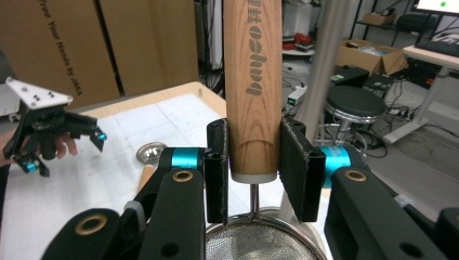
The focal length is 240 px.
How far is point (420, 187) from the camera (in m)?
1.328
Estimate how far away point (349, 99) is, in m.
1.249
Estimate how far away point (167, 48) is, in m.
2.120
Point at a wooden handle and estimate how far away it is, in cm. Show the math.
Pixel: (252, 16)
Edge pixels: (226, 92), (280, 92)
Span in the image = 280 - 226 = 54 px
True span: about 2.2 cm
Distance from the camera = focal length * true span / span in the image = 240 * 2.2 / 54 = 9.8 cm
